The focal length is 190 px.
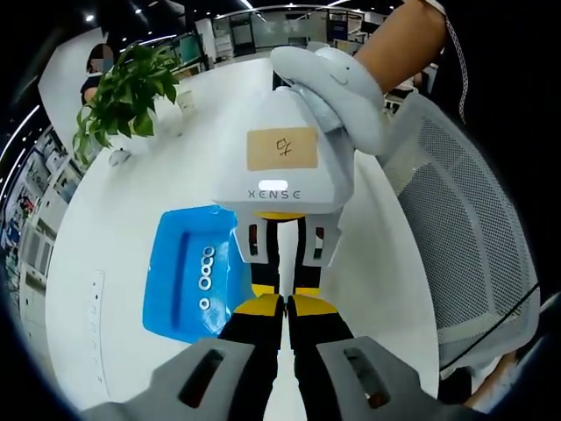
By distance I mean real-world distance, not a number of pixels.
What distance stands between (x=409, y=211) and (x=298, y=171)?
33.7cm

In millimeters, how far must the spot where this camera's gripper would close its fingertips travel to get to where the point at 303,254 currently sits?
38

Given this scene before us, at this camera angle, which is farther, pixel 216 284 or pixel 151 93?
pixel 151 93

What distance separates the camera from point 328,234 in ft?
0.444

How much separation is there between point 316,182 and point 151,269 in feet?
0.752

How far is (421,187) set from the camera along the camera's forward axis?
272mm

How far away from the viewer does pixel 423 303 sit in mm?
173

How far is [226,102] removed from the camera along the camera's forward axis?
1.817 ft

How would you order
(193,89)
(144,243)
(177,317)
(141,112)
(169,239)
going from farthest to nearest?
(193,89) → (141,112) → (144,243) → (169,239) → (177,317)

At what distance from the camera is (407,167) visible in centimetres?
30.2

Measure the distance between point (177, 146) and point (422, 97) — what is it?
1.892 feet

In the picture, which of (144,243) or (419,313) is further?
(144,243)

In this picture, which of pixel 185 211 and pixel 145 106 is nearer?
pixel 185 211

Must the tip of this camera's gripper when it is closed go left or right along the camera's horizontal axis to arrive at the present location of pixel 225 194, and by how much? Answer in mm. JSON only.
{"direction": "left", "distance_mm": 26}

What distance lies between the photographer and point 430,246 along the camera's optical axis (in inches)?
9.25

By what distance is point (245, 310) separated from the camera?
83 mm

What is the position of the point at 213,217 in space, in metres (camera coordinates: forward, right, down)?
(0.235, -0.094, 0.009)

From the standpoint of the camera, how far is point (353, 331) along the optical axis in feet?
0.567

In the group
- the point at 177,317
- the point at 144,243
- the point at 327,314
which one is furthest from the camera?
the point at 144,243

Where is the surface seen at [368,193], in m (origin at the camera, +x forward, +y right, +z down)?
(0.281, 0.139, -0.029)

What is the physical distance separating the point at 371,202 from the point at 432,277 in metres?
0.171

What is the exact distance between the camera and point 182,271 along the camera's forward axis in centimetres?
22.9

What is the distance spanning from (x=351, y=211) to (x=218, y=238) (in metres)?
0.199

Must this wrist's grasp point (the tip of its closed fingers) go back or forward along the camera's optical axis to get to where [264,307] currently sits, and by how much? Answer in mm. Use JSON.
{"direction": "back", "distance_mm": 25}

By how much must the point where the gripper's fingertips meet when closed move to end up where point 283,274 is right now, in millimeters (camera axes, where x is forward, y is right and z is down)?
(108, -4, 20)

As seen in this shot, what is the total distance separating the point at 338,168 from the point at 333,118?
0.066 feet

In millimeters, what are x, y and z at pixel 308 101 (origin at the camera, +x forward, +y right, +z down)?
(63, 10, -43)
